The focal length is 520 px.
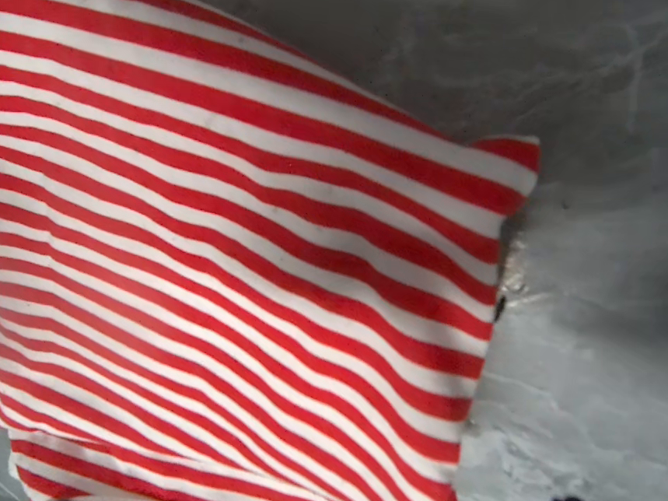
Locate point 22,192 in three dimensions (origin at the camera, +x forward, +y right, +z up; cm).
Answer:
(16.7, -10.3, 1.8)

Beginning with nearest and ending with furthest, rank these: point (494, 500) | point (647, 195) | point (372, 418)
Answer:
1. point (647, 195)
2. point (372, 418)
3. point (494, 500)

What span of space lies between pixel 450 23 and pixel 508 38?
0.013 meters

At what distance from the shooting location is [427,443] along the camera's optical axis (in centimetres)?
12.8

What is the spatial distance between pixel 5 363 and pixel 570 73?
213mm

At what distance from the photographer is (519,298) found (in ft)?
0.434

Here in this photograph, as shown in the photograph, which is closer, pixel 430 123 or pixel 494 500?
pixel 430 123

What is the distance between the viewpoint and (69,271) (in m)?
0.168

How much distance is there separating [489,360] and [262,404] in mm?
64

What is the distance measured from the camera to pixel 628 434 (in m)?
0.135

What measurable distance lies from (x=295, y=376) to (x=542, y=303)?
0.213ft

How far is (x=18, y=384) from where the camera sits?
20.1 cm

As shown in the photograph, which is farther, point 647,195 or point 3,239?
point 3,239

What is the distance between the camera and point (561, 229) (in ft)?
0.402

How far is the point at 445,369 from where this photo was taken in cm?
12.2

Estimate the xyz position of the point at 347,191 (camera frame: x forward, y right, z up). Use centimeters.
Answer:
(12.2, 0.3, 1.3)

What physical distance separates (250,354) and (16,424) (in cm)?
12.8

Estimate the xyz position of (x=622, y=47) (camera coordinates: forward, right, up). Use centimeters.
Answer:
(10.5, 5.7, 3.8)

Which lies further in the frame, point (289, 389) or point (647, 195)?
point (289, 389)

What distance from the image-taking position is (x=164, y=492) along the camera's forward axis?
19.9 cm

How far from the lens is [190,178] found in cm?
13.6

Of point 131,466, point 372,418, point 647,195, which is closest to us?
point 647,195
